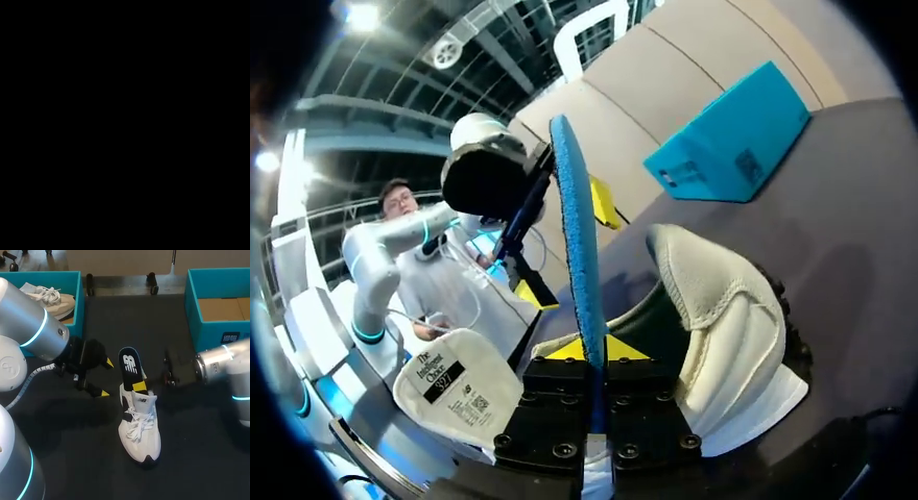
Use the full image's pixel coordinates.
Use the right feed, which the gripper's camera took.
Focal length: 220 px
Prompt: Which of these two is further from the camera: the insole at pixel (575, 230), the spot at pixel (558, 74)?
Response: the spot at pixel (558, 74)

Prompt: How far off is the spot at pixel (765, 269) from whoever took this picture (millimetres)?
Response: 162 millimetres

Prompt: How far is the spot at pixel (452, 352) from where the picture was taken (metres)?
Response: 0.108 metres

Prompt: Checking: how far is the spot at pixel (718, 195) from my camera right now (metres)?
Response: 0.338 metres

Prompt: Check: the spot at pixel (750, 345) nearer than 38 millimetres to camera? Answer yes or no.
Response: no

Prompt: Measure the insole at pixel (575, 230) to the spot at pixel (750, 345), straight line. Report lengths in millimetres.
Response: 88 millimetres

